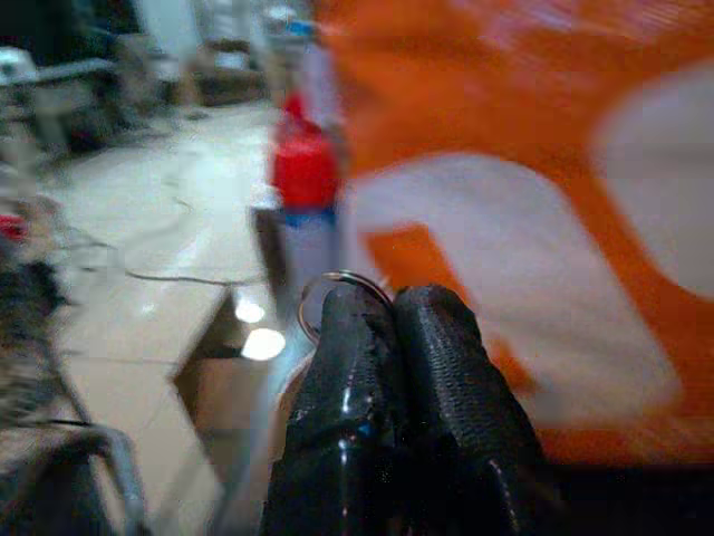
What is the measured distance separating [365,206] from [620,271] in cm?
14.4

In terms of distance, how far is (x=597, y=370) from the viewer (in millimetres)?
260

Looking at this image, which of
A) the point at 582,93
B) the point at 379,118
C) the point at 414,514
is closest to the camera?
the point at 414,514

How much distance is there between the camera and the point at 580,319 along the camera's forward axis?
0.25m

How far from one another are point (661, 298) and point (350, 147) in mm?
189

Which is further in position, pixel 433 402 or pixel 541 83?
pixel 541 83

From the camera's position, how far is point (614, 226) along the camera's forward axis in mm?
219

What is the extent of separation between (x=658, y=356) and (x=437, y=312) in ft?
0.76

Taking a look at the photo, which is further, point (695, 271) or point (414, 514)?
point (695, 271)

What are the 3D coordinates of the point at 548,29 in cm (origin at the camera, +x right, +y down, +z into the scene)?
(8.6, -10.4, 19.5)

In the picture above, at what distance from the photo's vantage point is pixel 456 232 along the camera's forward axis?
9.79 inches

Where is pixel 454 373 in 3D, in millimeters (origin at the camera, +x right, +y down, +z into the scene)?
(15, 16, 66)

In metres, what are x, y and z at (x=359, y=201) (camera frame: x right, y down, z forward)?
(0.004, -0.040, 0.279)

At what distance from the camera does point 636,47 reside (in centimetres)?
18.6

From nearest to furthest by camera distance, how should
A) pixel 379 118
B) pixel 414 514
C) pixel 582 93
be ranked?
pixel 414 514, pixel 582 93, pixel 379 118

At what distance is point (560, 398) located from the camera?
0.903ft

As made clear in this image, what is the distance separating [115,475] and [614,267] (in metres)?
0.60

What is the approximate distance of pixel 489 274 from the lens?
25.1 centimetres

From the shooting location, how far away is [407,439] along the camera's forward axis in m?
0.06

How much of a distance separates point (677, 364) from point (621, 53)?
6.69 inches

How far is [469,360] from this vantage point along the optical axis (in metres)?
0.07

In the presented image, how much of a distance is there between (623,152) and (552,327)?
0.330 ft

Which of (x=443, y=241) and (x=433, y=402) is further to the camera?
(x=443, y=241)
